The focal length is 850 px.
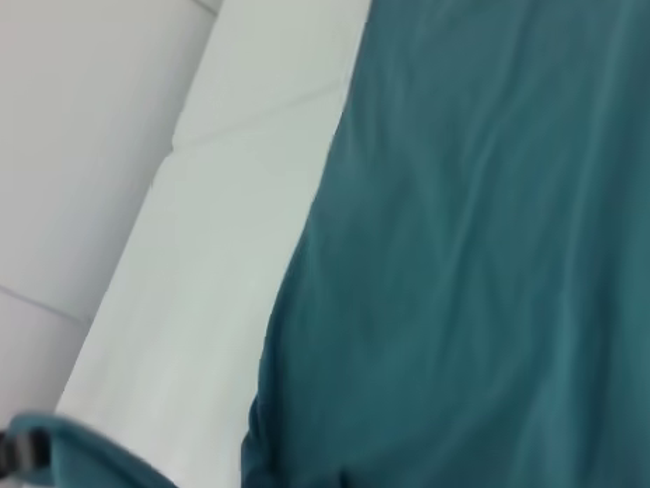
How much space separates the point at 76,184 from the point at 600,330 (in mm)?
705

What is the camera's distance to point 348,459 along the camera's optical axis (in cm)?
44.8

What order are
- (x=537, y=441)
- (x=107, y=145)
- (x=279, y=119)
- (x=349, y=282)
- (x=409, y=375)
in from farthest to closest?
1. (x=107, y=145)
2. (x=279, y=119)
3. (x=349, y=282)
4. (x=409, y=375)
5. (x=537, y=441)

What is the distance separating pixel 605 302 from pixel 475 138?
0.538 feet

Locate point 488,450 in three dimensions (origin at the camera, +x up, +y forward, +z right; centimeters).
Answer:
(-9.3, 37.8, 7.3)

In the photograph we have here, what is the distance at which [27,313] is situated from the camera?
3.007 feet

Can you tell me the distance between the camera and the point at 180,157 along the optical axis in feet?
2.994

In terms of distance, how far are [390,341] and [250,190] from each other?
11.76 inches

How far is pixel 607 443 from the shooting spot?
32.6 cm

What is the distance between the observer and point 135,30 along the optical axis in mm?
974

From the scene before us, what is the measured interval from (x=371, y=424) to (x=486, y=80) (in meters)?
0.222

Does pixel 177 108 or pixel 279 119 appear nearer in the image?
pixel 279 119

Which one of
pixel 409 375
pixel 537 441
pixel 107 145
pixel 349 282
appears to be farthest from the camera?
pixel 107 145

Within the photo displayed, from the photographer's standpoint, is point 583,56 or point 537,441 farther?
point 583,56

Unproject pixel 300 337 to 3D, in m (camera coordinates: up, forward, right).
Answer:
(-0.060, 0.544, -0.016)

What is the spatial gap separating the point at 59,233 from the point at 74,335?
114 millimetres

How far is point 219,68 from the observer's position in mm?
929

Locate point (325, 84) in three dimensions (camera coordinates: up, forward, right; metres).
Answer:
(0.132, 0.713, 0.001)

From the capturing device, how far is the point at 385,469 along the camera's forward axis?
42.6 cm

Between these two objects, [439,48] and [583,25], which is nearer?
[583,25]

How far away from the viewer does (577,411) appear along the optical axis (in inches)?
13.75

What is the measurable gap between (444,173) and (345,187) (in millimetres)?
96

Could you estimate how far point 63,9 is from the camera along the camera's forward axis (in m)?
0.927
